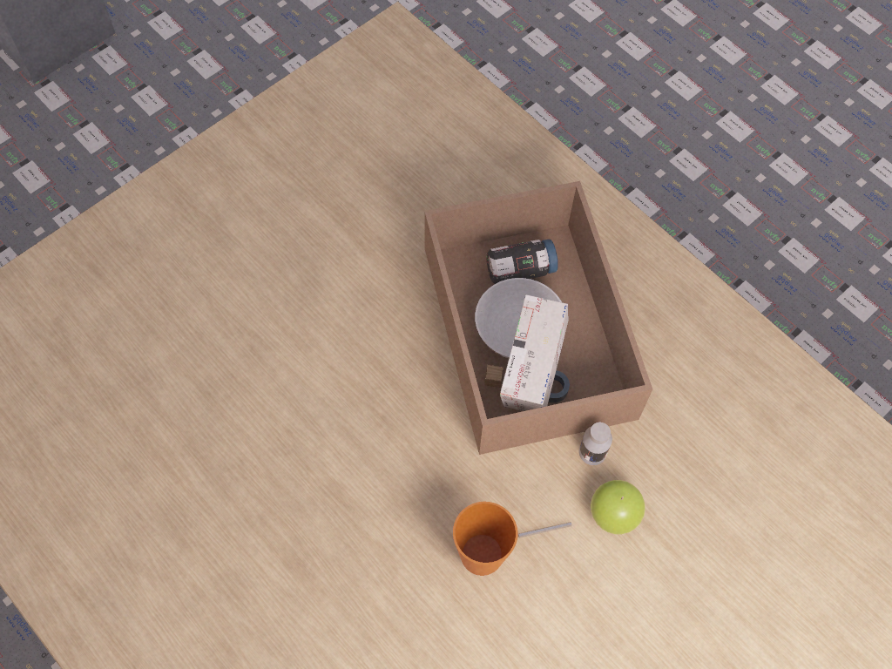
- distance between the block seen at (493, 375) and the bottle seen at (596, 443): 0.20 m.
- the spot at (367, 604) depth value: 1.59 m.
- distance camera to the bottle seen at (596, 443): 1.62 m.
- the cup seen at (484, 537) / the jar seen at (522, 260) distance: 0.45 m.
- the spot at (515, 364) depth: 1.61 m.
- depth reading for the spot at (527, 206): 1.79 m.
